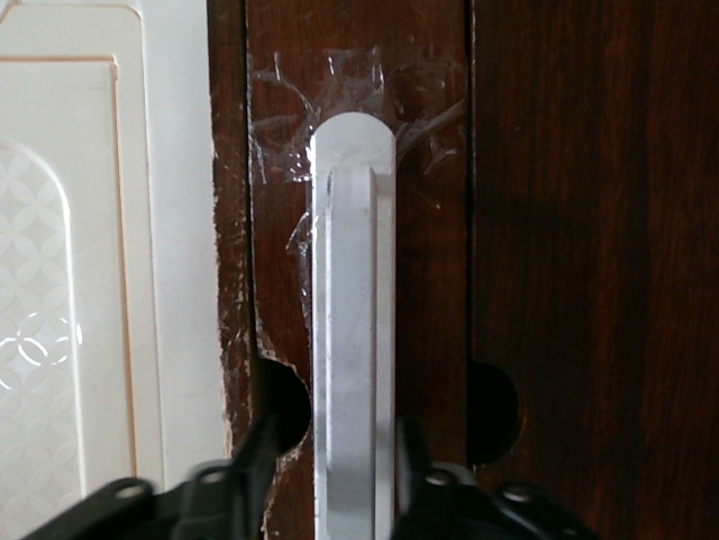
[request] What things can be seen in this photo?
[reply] White handle, dark wood panels, clear tape, cream panel, black gripper fingers
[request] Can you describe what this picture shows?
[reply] A black two-fingered gripper is positioned around a long white handle on dark brown wood with clear tape around its top, beside a cream panel on the left.
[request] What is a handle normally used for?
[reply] Gripping to pull or open something
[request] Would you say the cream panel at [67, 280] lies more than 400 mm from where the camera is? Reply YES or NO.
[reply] NO
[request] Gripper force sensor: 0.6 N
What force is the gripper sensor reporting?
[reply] The gripper force sensor reports 0.6 N.
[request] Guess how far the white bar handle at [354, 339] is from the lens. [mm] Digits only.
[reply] 141
